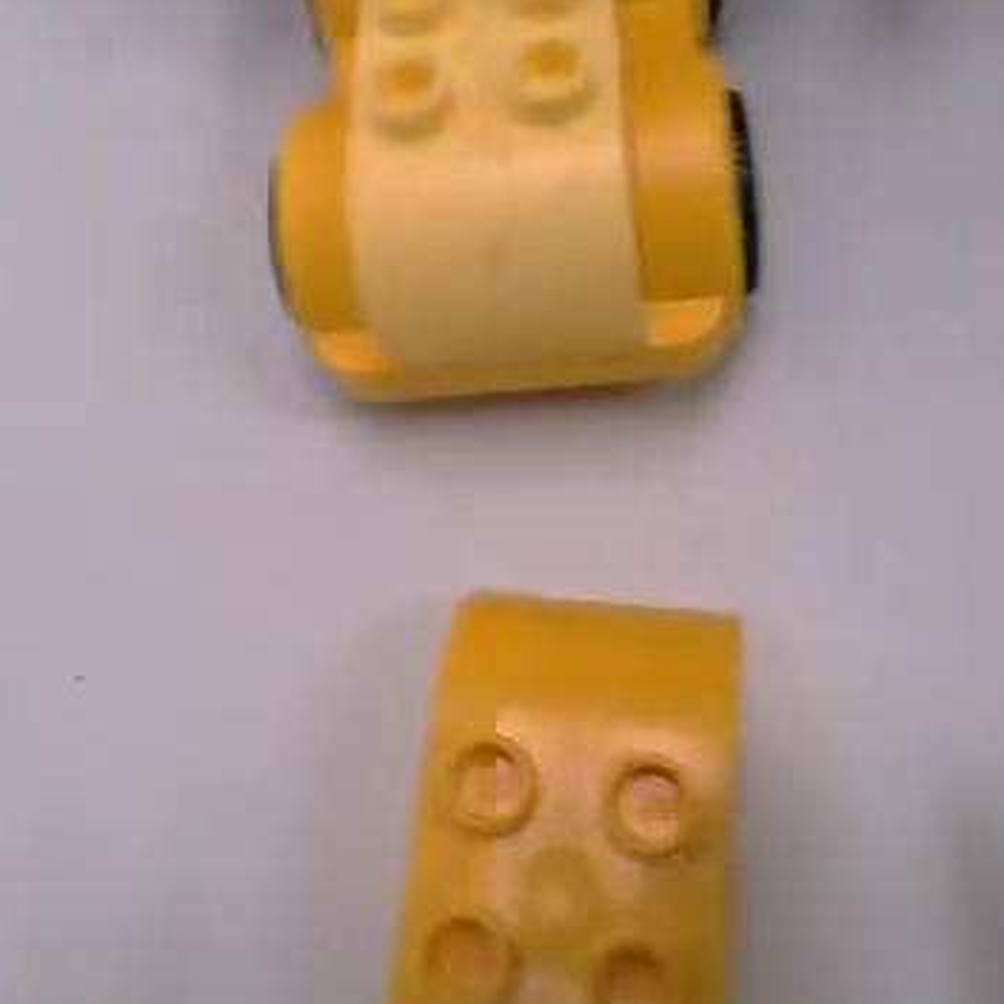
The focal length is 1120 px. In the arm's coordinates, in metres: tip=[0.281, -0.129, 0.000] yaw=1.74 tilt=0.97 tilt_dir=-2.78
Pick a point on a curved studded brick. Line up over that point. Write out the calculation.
Curved studded brick: pixel (563, 854)
Where the gripper would land: (522, 794)
Error right in the image ≈ 0.004 m
Error up in the image ≈ -0.006 m
Image right, in the arm's axes = (cos(yaw), sin(yaw)) = (cos(1.74), sin(1.74)) = (-0.168, 0.986)
Image up, in the arm's axes = (-sin(yaw), cos(yaw)) = (-0.986, -0.168)
Move = error right * image right + error up * image up = 0.004 * (-0.168, 0.986) + (-0.006) * (-0.986, -0.168) = (0.005, 0.005) m
Target = tip + move = (0.281, -0.129) + (0.005, 0.005) = (0.286, -0.124) m
Distance to move = sqrt(0.005^2 + 0.005^2) = 0.007 m
Lined up before moving (within 0.02 m)? 0.007 < 0.02, so yes
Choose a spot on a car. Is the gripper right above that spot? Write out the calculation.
Car: pixel (494, 132)
Where the gripper would land: (522, 794)
Error right in the image ≈ 0.002 m
Error up in the image ≈ 0.068 m
Image right, in the arm's axes = (cos(yaw), sin(yaw)) = (cos(1.74), sin(1.74)) = (-0.168, 0.986)
Image up, in the arm's axes = (-sin(yaw), cos(yaw)) = (-0.986, -0.168)
Move = error right * image right + error up * image up = 0.002 * (-0.168, 0.986) + 0.068 * (-0.986, -0.168) = (-0.067, -0.009) m
Target = tip + move = (0.281, -0.129) + (-0.067, -0.009) = (0.214, -0.138) m
Distance to move = sqrt((-0.067)^2 + (-0.009)^2) = 0.068 m
Lined up (within 0.02 m)? 0.068 >= 0.02, so no
